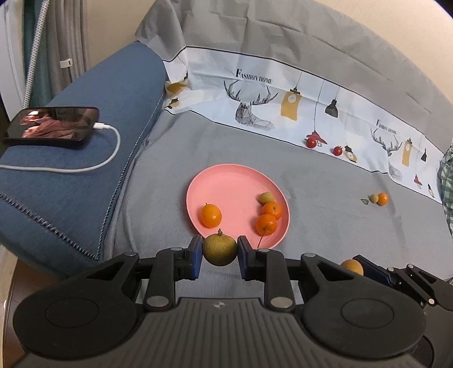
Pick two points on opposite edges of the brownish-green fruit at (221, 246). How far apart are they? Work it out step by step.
True size ≈ 2.3 cm
Endpoints: (207, 261), (231, 237)
Size in pixels = √((231 − 207)² + (261 − 237)²) = 34 px
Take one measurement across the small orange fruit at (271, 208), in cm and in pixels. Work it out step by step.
True size ≈ 3.7 cm
Endpoints: (263, 205), (281, 212)
Size in pixels = √((281 − 263)² + (212 − 205)²) = 19 px
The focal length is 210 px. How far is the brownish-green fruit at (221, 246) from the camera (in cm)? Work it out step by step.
Depth = focal length × true size / size in pixels = 210 × 2.3 / 34 = 14.2 cm
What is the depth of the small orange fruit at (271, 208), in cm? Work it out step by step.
Depth = focal length × true size / size in pixels = 210 × 3.7 / 19 = 40.9 cm
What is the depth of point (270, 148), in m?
0.55
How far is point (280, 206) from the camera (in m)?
0.40
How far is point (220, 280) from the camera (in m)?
0.32
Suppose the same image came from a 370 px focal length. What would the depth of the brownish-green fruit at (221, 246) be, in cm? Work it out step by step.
Depth = focal length × true size / size in pixels = 370 × 2.3 / 34 = 25.0 cm
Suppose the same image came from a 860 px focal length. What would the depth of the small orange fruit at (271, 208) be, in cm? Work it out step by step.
Depth = focal length × true size / size in pixels = 860 × 3.7 / 19 = 167.5 cm
